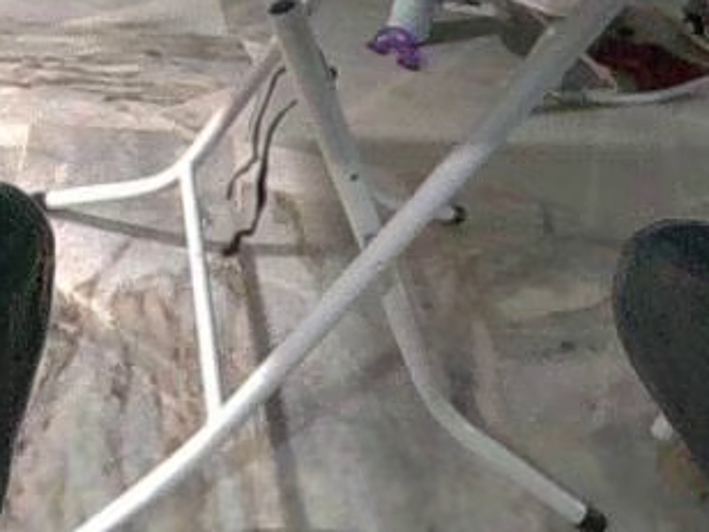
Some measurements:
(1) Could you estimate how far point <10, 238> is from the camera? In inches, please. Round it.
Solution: Point <10, 238> sits about 3 in away.
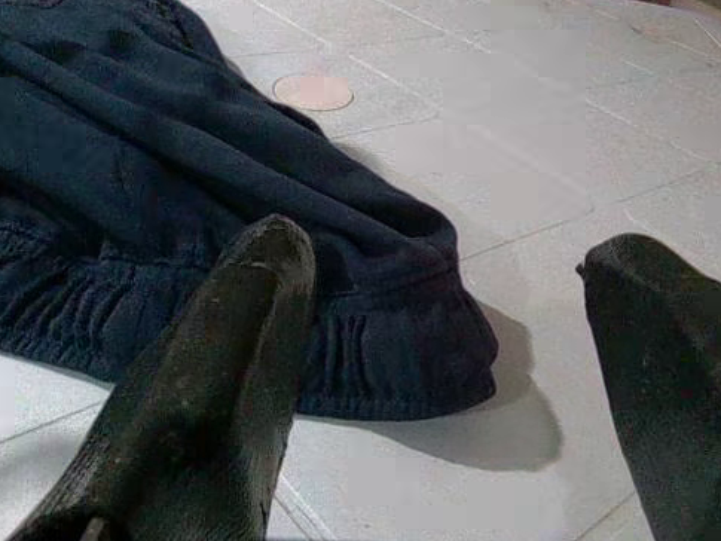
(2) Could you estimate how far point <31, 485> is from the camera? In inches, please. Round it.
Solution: Point <31, 485> sits about 7 in away.
